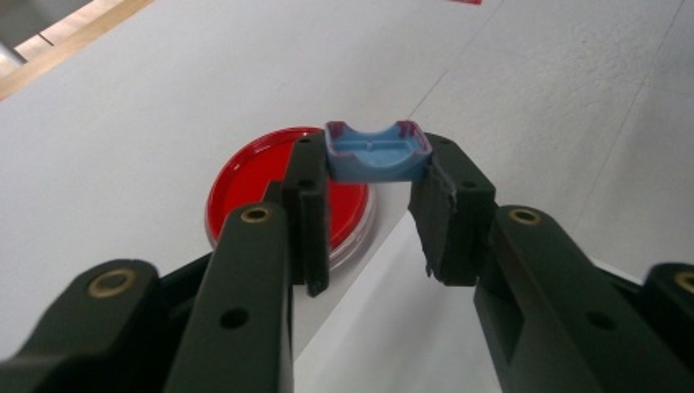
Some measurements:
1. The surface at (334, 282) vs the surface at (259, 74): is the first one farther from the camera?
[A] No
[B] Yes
[A] No
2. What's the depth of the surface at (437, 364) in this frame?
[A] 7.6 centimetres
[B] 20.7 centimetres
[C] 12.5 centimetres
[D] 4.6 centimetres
[C] 12.5 centimetres
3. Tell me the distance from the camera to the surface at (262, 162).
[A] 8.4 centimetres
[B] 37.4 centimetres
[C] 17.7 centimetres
[C] 17.7 centimetres
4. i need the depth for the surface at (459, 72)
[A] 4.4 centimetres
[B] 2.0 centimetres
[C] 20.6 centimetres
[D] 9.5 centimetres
[C] 20.6 centimetres
